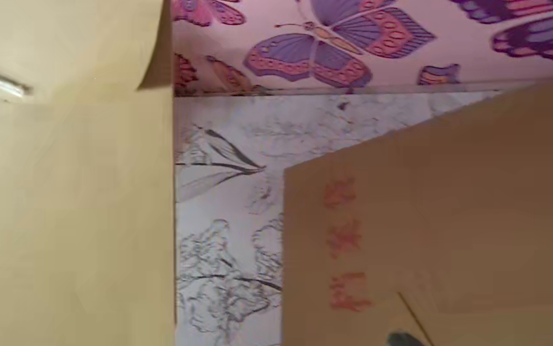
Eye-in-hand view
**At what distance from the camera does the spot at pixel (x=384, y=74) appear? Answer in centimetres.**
62.7

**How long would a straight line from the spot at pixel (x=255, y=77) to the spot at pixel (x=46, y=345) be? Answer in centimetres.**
60.7

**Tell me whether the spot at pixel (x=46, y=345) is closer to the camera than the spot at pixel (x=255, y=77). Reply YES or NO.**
YES

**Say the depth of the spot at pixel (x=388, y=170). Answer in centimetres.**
54.7

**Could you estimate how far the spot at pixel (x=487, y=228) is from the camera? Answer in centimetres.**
46.3

